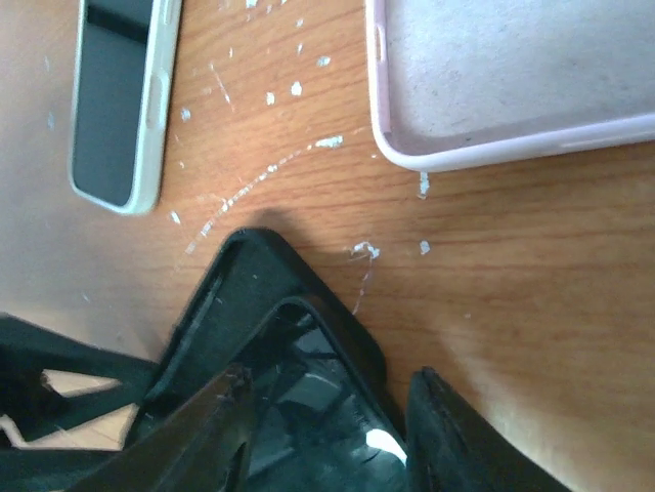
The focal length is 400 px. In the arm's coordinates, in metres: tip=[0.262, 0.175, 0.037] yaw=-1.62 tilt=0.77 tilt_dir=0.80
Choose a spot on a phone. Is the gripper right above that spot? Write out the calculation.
Phone: pixel (126, 36)
Spot straight below the gripper: (394, 351)
Gap right in the image: about -0.124 m
Gap up in the image: about 0.127 m
Image right, in the arm's axes = (cos(yaw), sin(yaw)) = (cos(-1.62), sin(-1.62)) = (-0.049, -0.999)
Image up, in the arm's axes = (-sin(yaw), cos(yaw)) = (0.999, -0.049)
Move = gap right * image right + gap up * image up = -0.124 * (-0.049, -0.999) + 0.127 * (0.999, -0.049) = (0.133, 0.118) m
Goal = tip + move = (0.262, 0.175) + (0.133, 0.118) = (0.395, 0.293) m
Length of the move = sqrt(0.133^2 + 0.118^2) = 0.178 m
Lined up (within 0.02 m)? 0.178 >= 0.02, so no
